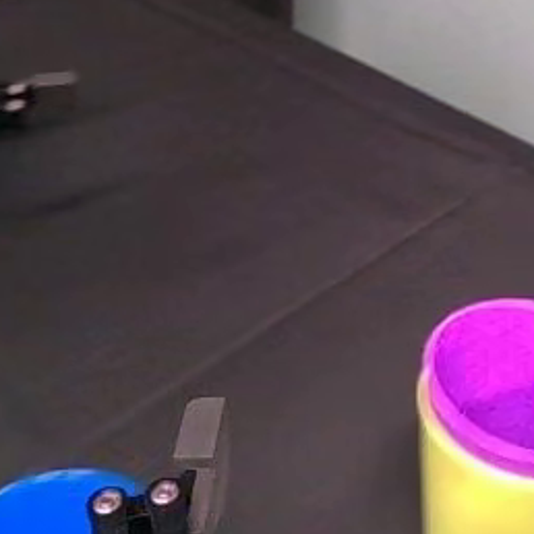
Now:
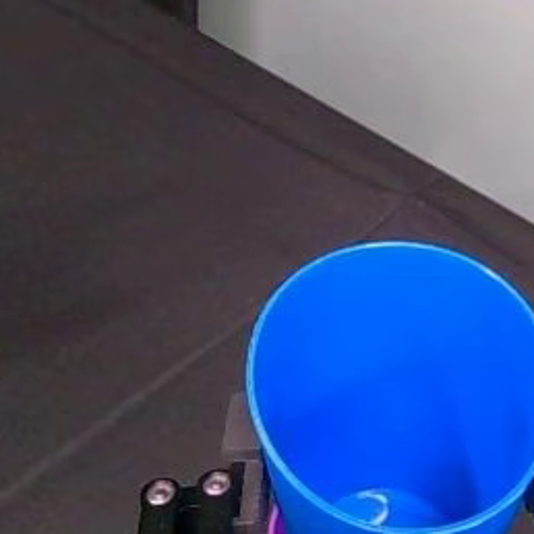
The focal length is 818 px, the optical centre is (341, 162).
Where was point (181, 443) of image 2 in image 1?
[314, 357]
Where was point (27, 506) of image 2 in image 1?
[183, 400]
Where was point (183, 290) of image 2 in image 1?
[306, 238]
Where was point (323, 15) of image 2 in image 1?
[409, 35]
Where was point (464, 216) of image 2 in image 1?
out of view
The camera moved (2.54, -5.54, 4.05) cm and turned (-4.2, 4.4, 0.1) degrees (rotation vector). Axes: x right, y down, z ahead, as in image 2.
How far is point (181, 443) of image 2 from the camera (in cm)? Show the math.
Match in image 1: (314, 357)
Lens distortion: small
Without the rotation = (314, 357) rotated by (4.2, -4.4, -0.1) degrees = (252, 296)
Disparity in y = 296 - 443 = -147 px
Pixels from centre = 296 - 162 = 134 px
Depth = (focal length * move down - pixels from centre * move ahead) / disparity = (818 * (-5.54) - 134 * 4.05) / (-147) = (-4531.72 - 542.7) / (-147) = -5074.42 / (-147) = 34.5 cm
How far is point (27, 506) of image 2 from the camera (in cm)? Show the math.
Match in image 1: (183, 400)
Lens distortion: small
Without the rotation = (183, 400) rotated by (4.2, -4.4, -0.1) degrees = (121, 340)
Disparity in y = 340 - 506 = -166 px
Pixels from centre = 340 - 162 = 178 px
Depth = (focal length * move down - pixels from centre * move ahead) / disparity = (818 * (-5.54) - 178 * 4.05) / (-166) = (-4531.72 - 720.9) / (-166) = -5252.62 / (-166) = 31.6 cm
